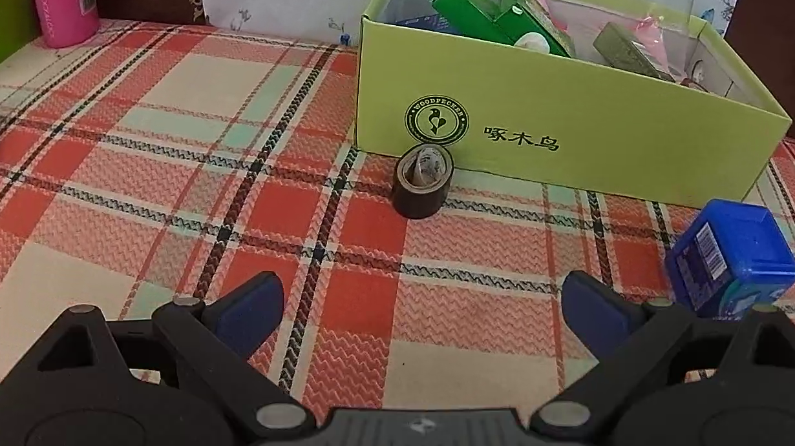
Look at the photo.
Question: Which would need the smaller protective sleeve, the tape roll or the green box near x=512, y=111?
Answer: the tape roll

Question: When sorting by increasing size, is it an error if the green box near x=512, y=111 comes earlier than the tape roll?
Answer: yes

